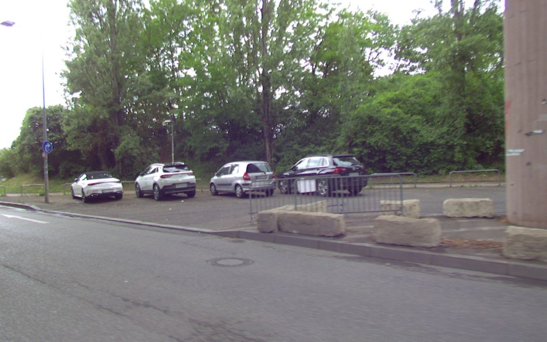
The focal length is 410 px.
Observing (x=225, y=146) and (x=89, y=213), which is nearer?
(x=89, y=213)

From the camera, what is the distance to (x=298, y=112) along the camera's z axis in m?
30.7

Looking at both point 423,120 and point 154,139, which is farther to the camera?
point 154,139

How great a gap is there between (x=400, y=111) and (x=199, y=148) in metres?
12.7

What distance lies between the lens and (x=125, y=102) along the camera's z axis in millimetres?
28138

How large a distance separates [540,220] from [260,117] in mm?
19495

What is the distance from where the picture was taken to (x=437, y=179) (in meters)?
24.0

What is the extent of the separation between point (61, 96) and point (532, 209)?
28.6m

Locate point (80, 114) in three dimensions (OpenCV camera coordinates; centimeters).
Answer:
(-1358, -384, 2758)

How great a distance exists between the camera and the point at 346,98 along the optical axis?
94.7ft

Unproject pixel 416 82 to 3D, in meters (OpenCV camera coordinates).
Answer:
(9.83, -6.03, 29.78)

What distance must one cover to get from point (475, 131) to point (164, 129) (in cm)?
2379

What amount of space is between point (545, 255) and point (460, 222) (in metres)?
3.13

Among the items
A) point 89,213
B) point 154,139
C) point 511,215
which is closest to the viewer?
point 511,215

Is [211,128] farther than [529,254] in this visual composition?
Yes

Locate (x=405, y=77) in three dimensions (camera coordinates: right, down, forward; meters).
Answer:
(10.25, -7.08, 33.30)

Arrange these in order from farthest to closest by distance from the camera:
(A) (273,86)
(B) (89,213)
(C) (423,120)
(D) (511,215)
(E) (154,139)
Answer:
(E) (154,139) > (C) (423,120) > (A) (273,86) > (B) (89,213) > (D) (511,215)

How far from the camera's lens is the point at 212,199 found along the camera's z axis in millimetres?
17893

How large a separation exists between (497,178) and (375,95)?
10.3 metres

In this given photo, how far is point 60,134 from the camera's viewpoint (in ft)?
98.5

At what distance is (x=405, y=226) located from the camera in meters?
7.60

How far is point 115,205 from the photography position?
1795cm

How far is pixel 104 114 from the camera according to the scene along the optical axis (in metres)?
26.3
